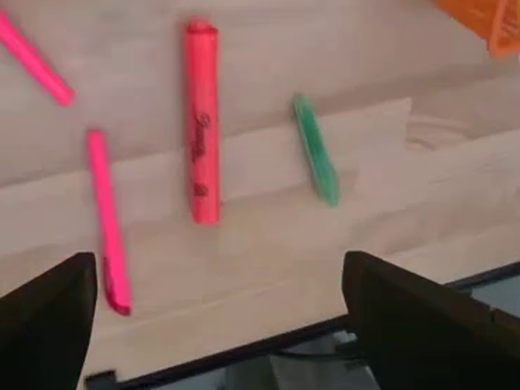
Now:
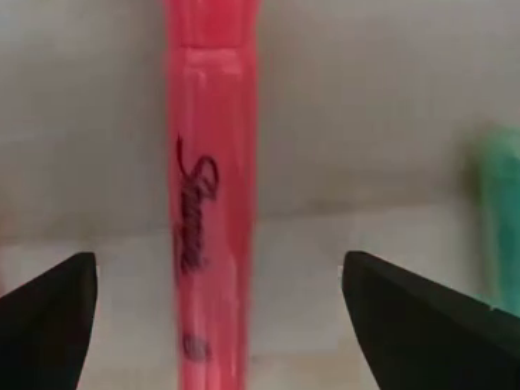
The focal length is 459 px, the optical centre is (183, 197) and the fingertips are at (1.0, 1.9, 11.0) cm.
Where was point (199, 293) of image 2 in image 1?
[203, 165]
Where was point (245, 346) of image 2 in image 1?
[219, 193]
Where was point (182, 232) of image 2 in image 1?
[196, 143]
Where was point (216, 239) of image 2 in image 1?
[207, 143]
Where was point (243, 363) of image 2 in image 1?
[220, 200]
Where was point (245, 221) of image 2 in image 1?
[217, 137]
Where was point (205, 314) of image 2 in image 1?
[206, 175]
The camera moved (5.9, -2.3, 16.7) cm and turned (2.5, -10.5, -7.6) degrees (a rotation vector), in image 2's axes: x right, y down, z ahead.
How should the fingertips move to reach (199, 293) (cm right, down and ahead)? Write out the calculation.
In image 1: (203, 165)
Lens distortion: small
Corrected for the turn = (203, 165) rotated by (-2.5, 10.5, 7.6) degrees = (291, 193)
Shift in y = 193 - 293 = -100 px
Pixels from centre = 193 - 197 = -4 px
Depth = (focal length * move down - pixels from centre * move ahead) / shift = (459 * (-2.3) - (-4) * 16.7) / (-100) = (-1055.7 - (-66.8)) / (-100) = -988.9 / (-100) = 9.9 cm
Right of the camera = (x - centre x) * depth / focal length = (199 - 183) * 9.9 / 459 = 0.3 cm
Down from the camera = (y - centre y) * depth / focal length = (293 - 197) * 9.9 / 459 = 2.1 cm
From the fingertips = (right, down, depth) - fingertips = (0.3, 2.1, 9.9) - (1.0, 1.9, 11.0) = (-0.7, 0.2, -1.1) cm
Would closing now pinch that exact spot? yes
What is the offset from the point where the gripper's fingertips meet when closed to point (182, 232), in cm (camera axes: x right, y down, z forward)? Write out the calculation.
In image 1: (196, 143)
Lens distortion: small
Corrected for the turn = (196, 143) rotated by (-2.5, 10.5, 7.6) degrees = (287, 170)
Shift in x = 287 - 182 = 105 px
Pixels from centre = 287 - 183 = 104 px
Depth = (focal length * move right - pixels from centre * move ahead) / shift = (459 * 5.9 - 104 * 16.7) / 105 = (2708.1 - 1736.8) / 105 = 971.3 / 105 = 9.3 cm
Right of the camera = (x - centre x) * depth / focal length = (182 - 183) * 9.3 / 459 = 0.0 cm
Down from the camera = (y - centre y) * depth / focal length = (232 - 197) * 9.3 / 459 = 0.7 cm
From the fingertips = (right, down, depth) - fingertips = (0.0, 0.7, 9.3) - (1.0, 1.9, 11.0) = (-1.0, -1.2, -1.7) cm
Would closing now pinch that exact spot? maybe
